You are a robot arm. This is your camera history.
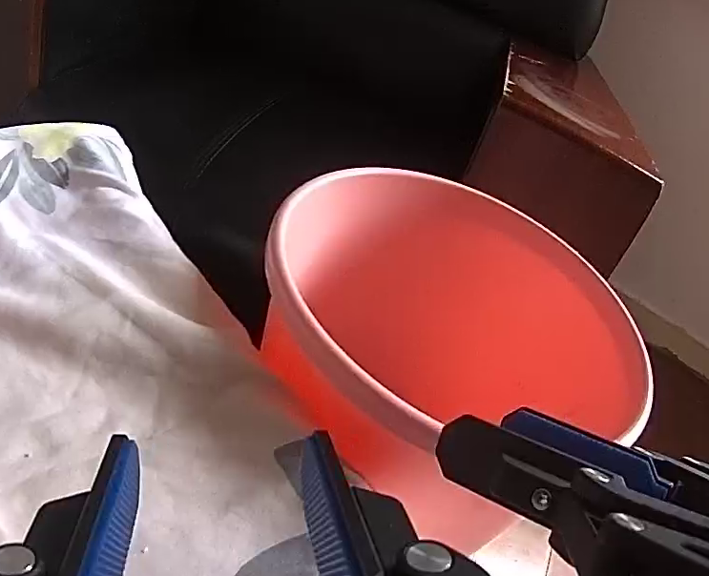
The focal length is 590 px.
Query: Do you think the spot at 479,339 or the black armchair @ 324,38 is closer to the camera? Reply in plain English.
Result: From the camera's viewpoint, the closer of the spot at 479,339 and the black armchair @ 324,38 is the spot at 479,339.
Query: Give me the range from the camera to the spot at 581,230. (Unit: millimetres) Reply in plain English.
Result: The z-distance from the camera to the spot at 581,230 is 549 mm.
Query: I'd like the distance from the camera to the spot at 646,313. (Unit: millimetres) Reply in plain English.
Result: The picture puts the spot at 646,313 at a depth of 1365 mm.
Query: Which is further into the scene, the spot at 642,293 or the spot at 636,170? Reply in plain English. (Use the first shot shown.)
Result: Comparing how far the spot at 642,293 and the spot at 636,170 are from the camera, the farther is the spot at 642,293.
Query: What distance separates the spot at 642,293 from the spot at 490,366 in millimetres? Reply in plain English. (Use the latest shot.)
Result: The real-world distance between the spot at 642,293 and the spot at 490,366 is approximately 1119 mm.
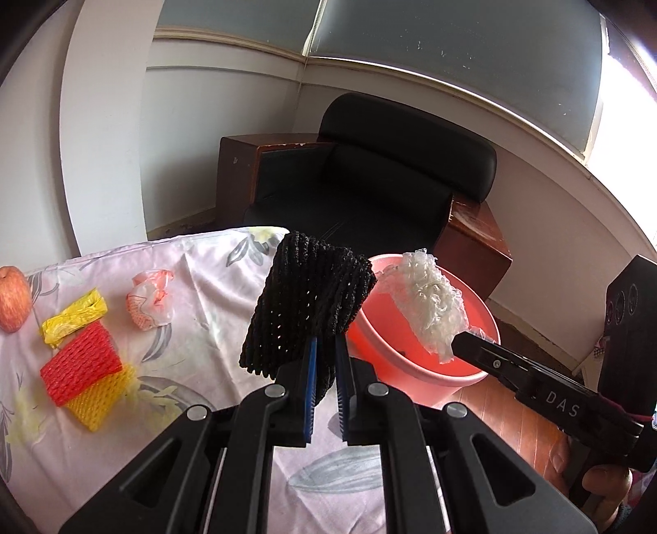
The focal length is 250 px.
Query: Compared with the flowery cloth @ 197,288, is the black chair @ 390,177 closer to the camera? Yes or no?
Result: no
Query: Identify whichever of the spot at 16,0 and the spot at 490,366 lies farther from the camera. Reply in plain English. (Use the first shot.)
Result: Between the spot at 16,0 and the spot at 490,366, the one lying at greater depth is the spot at 16,0.
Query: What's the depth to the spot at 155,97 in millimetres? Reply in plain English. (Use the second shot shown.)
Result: The scene depth at the spot at 155,97 is 613 mm.
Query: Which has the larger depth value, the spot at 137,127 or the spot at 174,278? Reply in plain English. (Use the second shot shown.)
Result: Of the spot at 137,127 and the spot at 174,278, the one sitting further away is the spot at 137,127.
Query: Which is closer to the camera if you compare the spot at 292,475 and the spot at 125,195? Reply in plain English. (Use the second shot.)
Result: Of the spot at 292,475 and the spot at 125,195, the camera is closer to the spot at 292,475.
